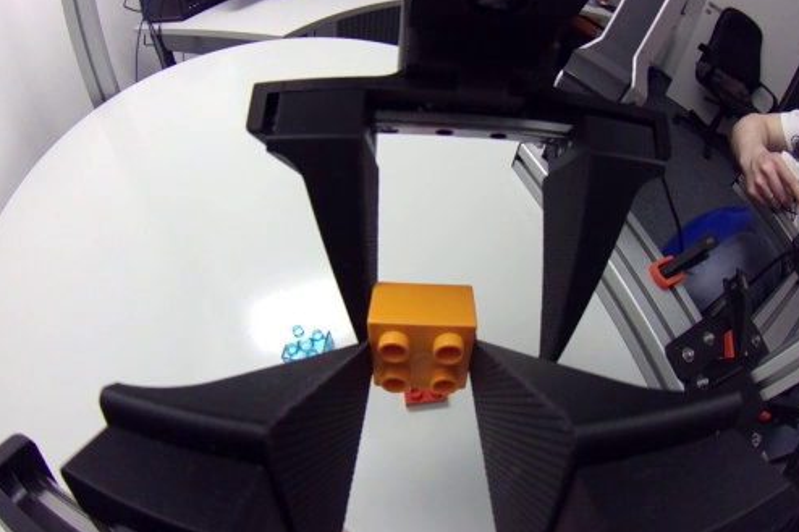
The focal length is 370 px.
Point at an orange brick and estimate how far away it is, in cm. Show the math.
Location: (422, 325)
Edge pixels: (367, 337), (472, 340)
Apparent size = √((472 − 367)² + (340 − 337)²) = 105 px
Physical size ≈ 3.2 cm
Distance = focal length × physical size / apparent size = 370 × 3.2 / 105 = 11.3 cm
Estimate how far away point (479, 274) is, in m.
0.335
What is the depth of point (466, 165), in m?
0.426
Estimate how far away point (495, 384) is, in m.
0.080
